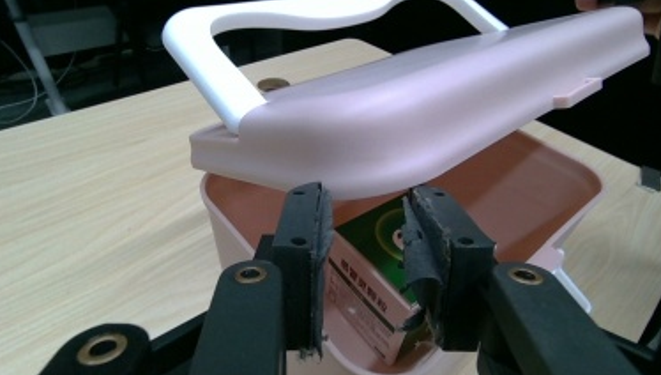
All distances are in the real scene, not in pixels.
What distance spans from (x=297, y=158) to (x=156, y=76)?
6.527 feet

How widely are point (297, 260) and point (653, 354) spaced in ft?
0.199

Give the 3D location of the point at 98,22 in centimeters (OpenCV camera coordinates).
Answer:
(-86.4, -61.4, 143.8)

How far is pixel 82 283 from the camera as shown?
306mm

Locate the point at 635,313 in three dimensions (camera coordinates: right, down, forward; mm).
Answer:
(258, 107, 316)

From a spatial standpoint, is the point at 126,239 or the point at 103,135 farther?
the point at 103,135

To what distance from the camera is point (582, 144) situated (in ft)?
1.703

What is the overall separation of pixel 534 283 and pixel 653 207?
0.489m

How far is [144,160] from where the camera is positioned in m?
0.431

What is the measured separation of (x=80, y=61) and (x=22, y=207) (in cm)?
176.3

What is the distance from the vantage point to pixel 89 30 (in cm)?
145.0

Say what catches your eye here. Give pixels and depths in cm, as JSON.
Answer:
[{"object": "carton", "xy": [375, 278], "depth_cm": 23.8}, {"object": "lid", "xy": [455, 99], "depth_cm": 12.5}]

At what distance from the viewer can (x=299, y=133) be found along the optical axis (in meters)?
0.123

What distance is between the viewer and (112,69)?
6.109 feet

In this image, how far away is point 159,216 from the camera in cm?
36.8

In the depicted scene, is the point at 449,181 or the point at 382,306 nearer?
the point at 382,306

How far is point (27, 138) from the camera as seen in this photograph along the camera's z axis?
1.465ft

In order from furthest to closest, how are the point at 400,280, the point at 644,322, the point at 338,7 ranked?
the point at 644,322, the point at 338,7, the point at 400,280
